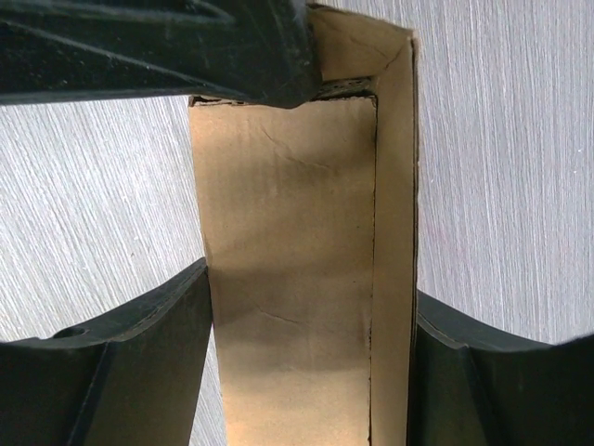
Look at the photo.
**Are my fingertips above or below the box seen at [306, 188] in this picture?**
Below

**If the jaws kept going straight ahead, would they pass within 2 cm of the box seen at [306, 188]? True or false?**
False

